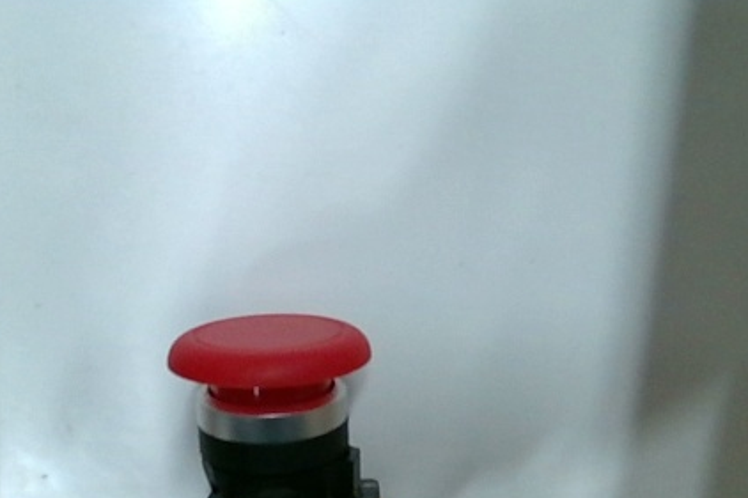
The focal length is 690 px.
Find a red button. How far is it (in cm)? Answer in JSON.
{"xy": [275, 362], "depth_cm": 13.2}
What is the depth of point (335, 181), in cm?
19.4
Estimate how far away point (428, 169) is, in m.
0.19
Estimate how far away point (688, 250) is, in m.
0.19
